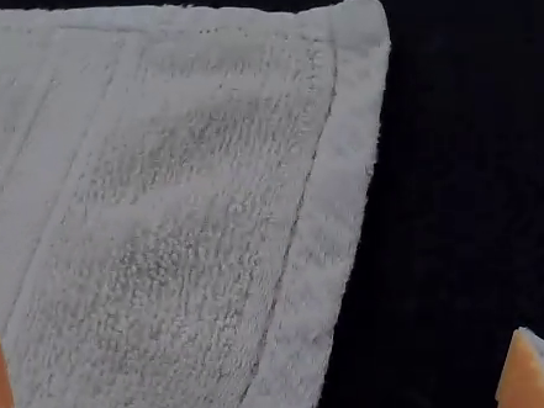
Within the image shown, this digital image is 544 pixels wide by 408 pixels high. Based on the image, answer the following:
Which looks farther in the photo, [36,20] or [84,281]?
[36,20]

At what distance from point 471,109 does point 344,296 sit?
5.7 cm

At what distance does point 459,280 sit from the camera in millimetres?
138

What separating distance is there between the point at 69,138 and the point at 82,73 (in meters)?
0.023

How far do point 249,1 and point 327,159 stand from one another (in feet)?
0.195

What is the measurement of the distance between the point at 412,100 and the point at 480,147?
21 mm

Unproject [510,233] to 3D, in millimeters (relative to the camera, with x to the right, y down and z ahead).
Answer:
(52, 6, 141)

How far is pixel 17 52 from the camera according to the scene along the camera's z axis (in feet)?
0.626

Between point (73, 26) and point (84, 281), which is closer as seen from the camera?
point (84, 281)

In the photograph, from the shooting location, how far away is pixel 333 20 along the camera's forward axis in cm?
17.2

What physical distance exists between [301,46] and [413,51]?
0.096 feet

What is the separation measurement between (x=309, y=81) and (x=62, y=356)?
0.286 ft

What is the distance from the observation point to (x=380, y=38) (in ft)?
0.548

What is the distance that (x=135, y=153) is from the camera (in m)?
0.160

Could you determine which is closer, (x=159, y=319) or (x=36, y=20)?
(x=159, y=319)

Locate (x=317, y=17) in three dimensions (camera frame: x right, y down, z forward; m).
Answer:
(0.012, -0.050, 0.174)

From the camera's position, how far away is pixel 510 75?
0.160 meters

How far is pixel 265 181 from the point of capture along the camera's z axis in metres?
0.154

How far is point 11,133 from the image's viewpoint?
17.5 centimetres

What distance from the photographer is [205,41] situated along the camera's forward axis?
0.176 meters

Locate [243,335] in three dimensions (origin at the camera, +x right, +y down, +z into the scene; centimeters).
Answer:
(-0.6, 2.7, 13.7)
